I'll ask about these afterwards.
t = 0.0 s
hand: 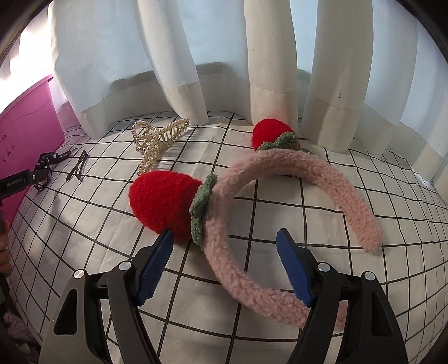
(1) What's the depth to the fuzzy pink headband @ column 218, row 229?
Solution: around 0.106 m
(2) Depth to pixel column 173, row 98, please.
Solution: around 0.211 m
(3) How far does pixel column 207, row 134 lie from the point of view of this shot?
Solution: around 0.221 m
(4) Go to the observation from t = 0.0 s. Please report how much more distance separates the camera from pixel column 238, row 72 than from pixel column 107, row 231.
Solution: around 0.074 m
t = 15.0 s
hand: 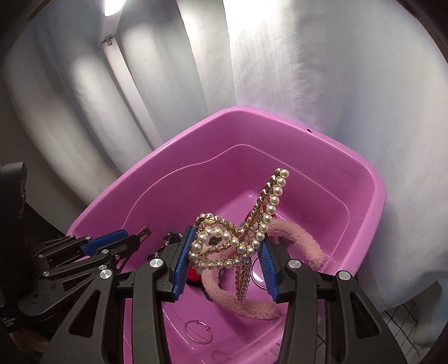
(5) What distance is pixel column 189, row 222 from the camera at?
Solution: around 0.314 m
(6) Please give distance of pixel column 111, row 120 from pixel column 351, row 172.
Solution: around 0.397 m
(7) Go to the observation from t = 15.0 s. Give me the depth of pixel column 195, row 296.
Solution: around 0.254 m
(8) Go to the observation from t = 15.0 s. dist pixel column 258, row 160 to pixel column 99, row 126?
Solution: around 0.310 m
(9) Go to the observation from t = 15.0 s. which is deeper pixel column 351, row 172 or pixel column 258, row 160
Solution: pixel column 258, row 160
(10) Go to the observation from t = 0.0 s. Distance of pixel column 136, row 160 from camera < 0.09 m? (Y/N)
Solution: N
